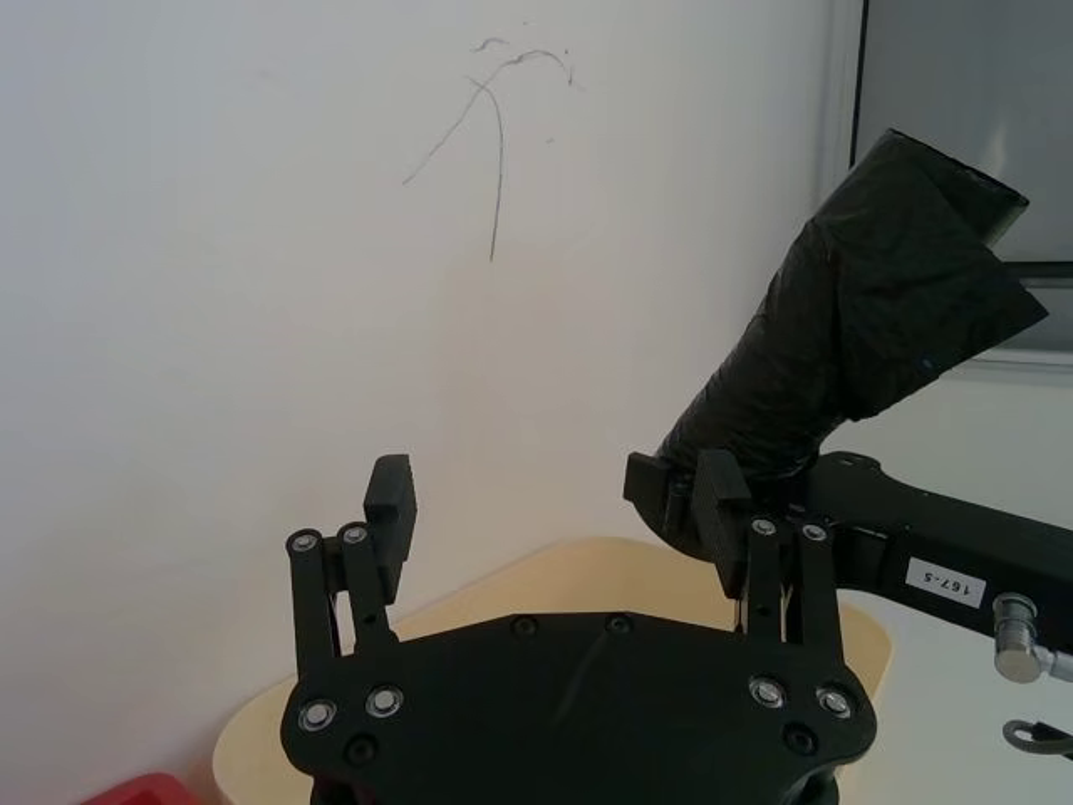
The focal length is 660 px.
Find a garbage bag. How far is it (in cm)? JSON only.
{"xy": [889, 292], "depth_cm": 16.8}
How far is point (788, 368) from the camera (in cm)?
19.6
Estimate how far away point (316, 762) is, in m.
0.10
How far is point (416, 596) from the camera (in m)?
0.45
